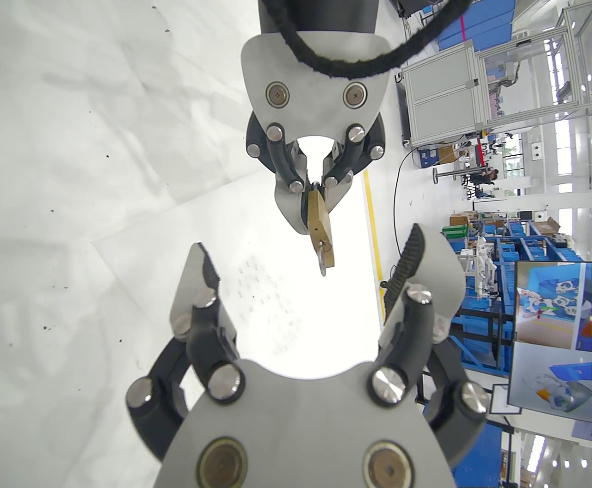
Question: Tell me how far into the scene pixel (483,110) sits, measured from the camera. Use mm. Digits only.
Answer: 2356

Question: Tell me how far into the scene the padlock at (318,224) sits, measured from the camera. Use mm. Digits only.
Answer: 131

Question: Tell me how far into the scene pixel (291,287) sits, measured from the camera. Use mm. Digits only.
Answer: 312

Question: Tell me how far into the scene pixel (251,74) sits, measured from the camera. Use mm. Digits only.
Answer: 101

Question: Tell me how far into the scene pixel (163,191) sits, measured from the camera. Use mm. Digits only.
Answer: 201

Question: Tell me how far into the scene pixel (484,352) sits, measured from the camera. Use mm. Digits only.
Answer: 2252

